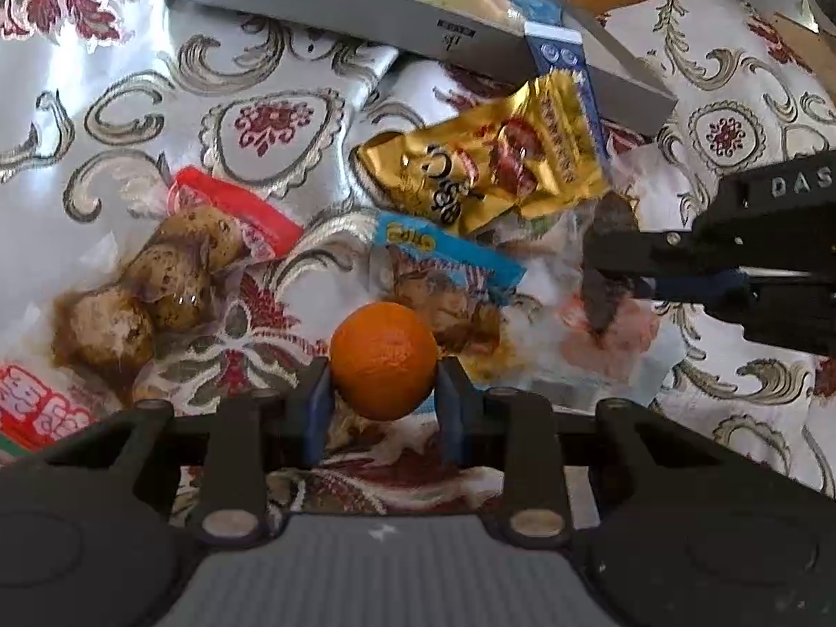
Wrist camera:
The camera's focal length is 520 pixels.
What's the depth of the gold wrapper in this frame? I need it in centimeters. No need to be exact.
23 cm
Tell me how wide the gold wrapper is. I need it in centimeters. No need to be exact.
5 cm
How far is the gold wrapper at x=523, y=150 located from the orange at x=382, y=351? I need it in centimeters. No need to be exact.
14 cm
